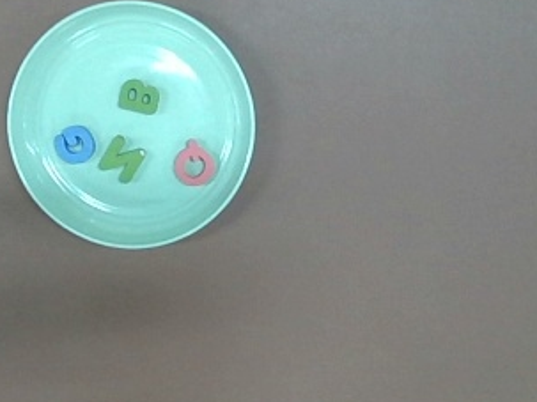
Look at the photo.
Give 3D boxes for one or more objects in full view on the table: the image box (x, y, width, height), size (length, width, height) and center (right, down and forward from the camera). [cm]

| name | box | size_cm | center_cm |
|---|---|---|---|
| mint green plate | [7, 0, 248, 250] | [19.4, 19.3, 2.2] | [-11.0, -6.1, 55.5] |

